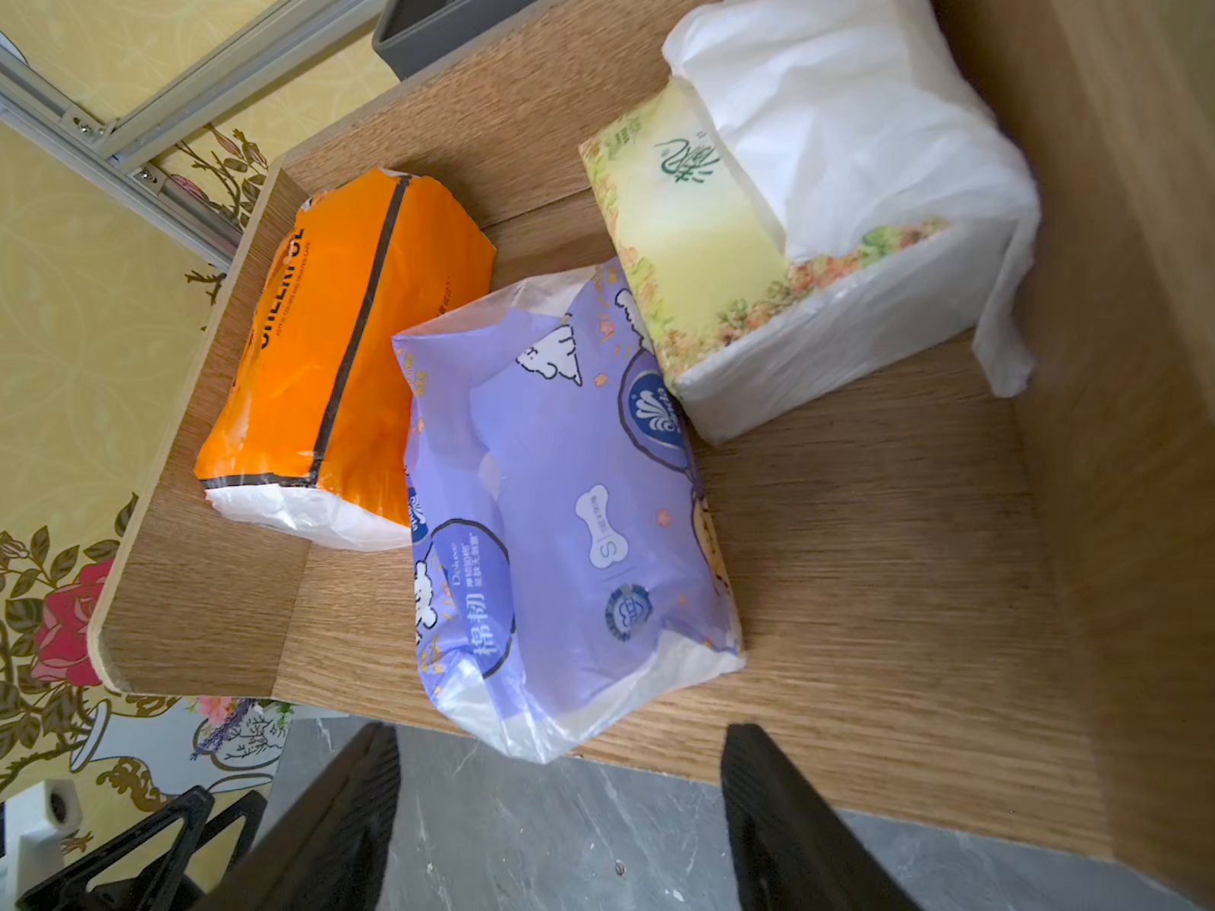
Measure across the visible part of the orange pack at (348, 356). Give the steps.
Actual span ≈ 15.0 cm
Edges: (293, 533), (406, 175)
Span in the image = √((406 - 293)² + (533 - 175)²) = 375 px
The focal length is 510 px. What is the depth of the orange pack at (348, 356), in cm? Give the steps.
Distance from the camera = focal length × actual span / span in the image = 510 × 15.0 / 375 = 20.4 cm
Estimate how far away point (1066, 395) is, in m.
0.12
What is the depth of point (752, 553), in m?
0.17
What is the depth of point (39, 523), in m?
0.51
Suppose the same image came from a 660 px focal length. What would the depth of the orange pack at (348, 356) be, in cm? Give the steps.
Distance from the camera = focal length × actual span / span in the image = 660 × 15.0 / 375 = 26.4 cm
